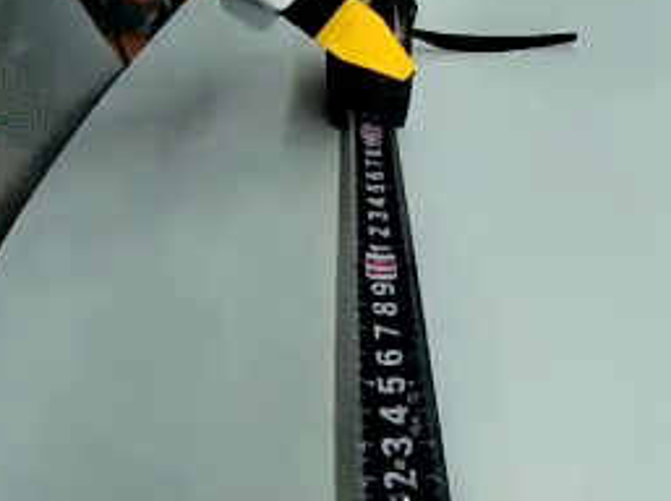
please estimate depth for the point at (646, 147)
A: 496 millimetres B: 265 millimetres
B
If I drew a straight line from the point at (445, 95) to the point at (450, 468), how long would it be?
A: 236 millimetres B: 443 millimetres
A
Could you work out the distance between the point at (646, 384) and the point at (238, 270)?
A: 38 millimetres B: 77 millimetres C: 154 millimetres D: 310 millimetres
C
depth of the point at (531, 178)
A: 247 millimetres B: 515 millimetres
A
